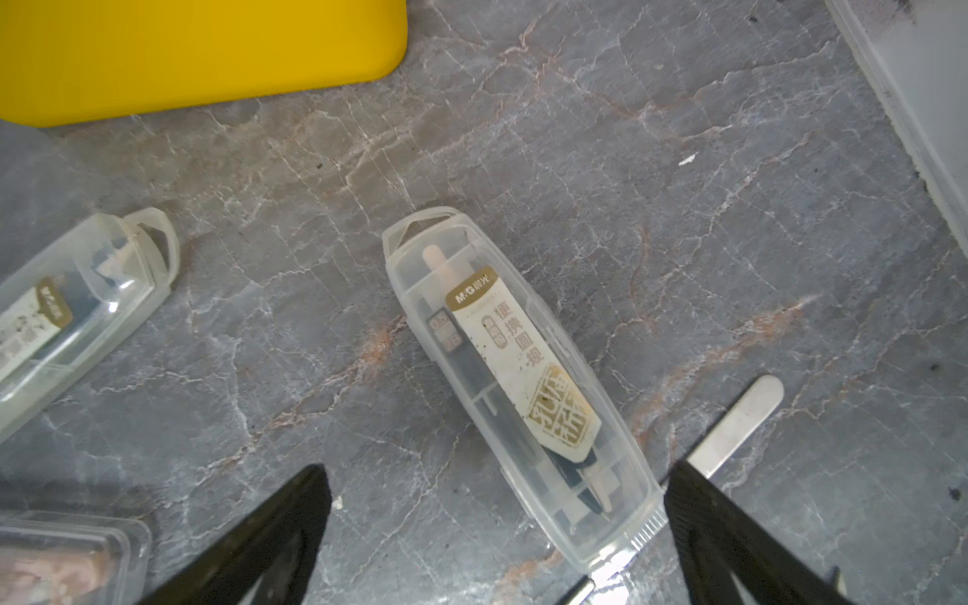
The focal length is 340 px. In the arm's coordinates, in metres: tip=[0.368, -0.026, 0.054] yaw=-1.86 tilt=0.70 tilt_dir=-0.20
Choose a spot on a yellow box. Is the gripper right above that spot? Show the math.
Yellow box: pixel (96, 59)
Where the gripper would land: (498, 459)
Error right in the picture ≈ -0.152 m
Error up in the picture ≈ 0.136 m
Picture right, in the arm's axes = (cos(yaw), sin(yaw)) = (cos(-1.86), sin(-1.86)) = (-0.285, -0.958)
Picture up, in the arm's axes = (-sin(yaw), cos(yaw)) = (0.958, -0.285)
Move = error right · picture right + error up · picture up = -0.152 · (-0.285, -0.958) + 0.136 · (0.958, -0.285) = (0.174, 0.107) m
Target = tip + move = (0.368, -0.026) + (0.174, 0.107) = (0.542, 0.081) m
Length of the move = √(0.174² + 0.107²) = 0.204 m
Lined up (within 0.02 m)? 0.204 ≥ 0.02, so no
